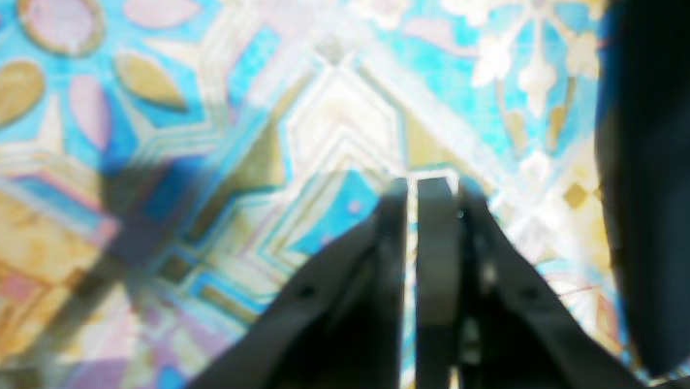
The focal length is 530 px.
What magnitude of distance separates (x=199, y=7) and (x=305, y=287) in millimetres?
82

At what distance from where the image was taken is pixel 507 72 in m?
0.154

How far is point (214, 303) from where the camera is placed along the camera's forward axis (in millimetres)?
157

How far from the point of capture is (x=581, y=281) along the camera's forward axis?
178 millimetres

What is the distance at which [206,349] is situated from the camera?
16.0 cm

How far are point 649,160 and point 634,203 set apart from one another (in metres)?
0.016

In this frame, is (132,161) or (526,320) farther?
(132,161)

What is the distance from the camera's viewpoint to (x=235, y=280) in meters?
0.156

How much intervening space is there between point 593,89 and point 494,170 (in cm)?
4.0

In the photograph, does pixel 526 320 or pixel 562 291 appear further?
pixel 562 291

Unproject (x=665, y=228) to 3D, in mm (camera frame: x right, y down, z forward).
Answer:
(118, 12, 177)

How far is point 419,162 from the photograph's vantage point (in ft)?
0.514

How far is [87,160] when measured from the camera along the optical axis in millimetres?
143

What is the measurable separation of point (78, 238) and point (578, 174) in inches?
5.77

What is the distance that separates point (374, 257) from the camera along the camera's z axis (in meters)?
0.093

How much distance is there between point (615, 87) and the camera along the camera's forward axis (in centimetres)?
16.0

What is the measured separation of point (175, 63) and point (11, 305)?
7.6cm

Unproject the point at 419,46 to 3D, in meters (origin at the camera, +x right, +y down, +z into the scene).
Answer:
(0.021, -0.041, 0.148)

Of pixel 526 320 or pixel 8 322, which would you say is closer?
pixel 526 320

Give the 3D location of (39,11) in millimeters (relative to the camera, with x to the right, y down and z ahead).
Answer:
(-66, -40, 133)
